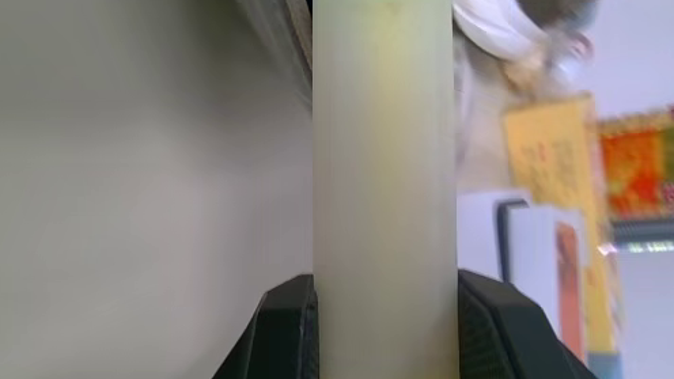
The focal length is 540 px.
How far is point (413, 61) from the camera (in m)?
0.091
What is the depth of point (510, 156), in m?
0.434
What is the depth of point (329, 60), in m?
0.092
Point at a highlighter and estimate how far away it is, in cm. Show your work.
Location: (385, 160)
Edges: (314, 257), (455, 256)
Span in the image = √((455 - 314)² + (257 - 256)²) = 141 px
True span ≈ 2.4 cm
Depth = focal length × true span / span in the image = 540 × 2.4 / 141 = 9.2 cm
